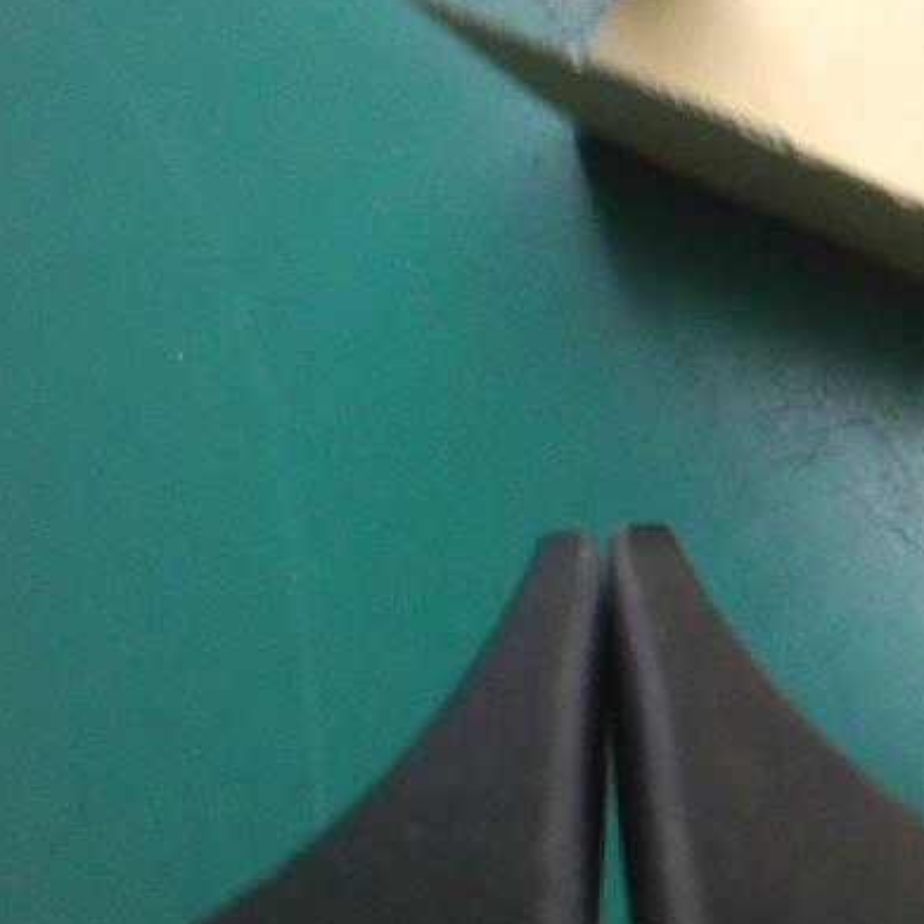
How far forward until the jaws are level with the teal-green desk cover @ (249, 318)? Reply in plain English.
=> The forward offset of the teal-green desk cover @ (249, 318) from the gripper's fingertips along the gripper's pointing direction is 0.299 metres.
what's the side-to-side gap from the fingers to the teal-green desk cover @ (249, 318)
Reply in plain English.
=> Seen from the wrist camera, the teal-green desk cover @ (249, 318) is offset from the fingertips by 0.123 metres left.
